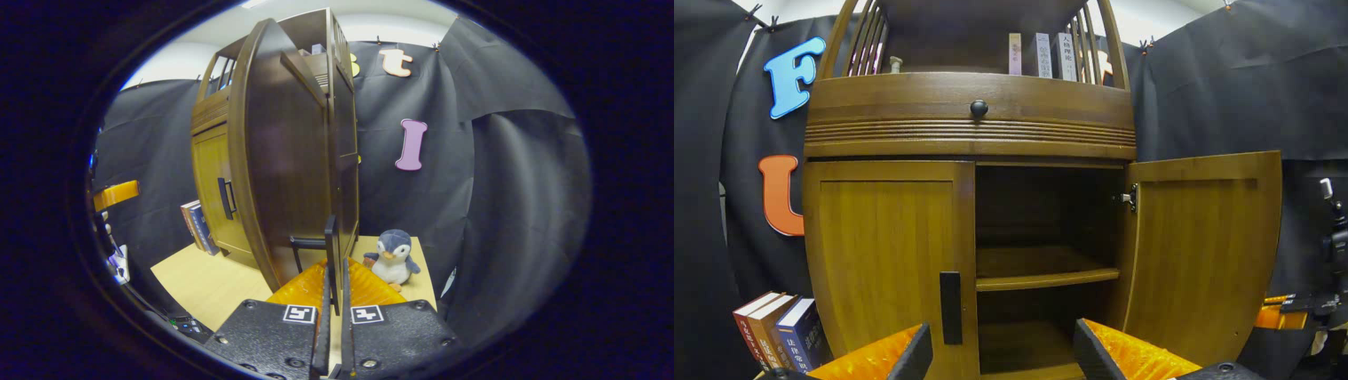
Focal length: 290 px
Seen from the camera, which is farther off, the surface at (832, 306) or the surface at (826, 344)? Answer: surface at (826, 344)
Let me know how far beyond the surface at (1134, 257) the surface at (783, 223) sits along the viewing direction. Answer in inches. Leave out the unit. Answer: 10.3
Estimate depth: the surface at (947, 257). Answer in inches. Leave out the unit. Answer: 15.6
